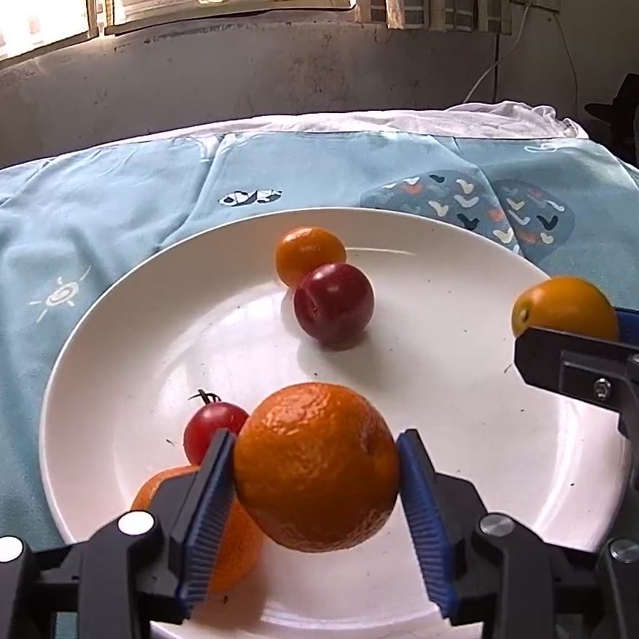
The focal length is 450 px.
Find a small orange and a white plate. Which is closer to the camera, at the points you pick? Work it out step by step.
Small orange: pixel (316, 466), depth ≈ 9.6 cm
White plate: pixel (203, 314), depth ≈ 24.2 cm
Depths: 9.6 < 24.2
Closer to the camera: small orange
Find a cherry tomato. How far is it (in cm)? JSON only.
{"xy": [214, 416], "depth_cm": 16.3}
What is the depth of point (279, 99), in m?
0.92
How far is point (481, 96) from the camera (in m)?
0.95
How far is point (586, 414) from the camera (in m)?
0.17
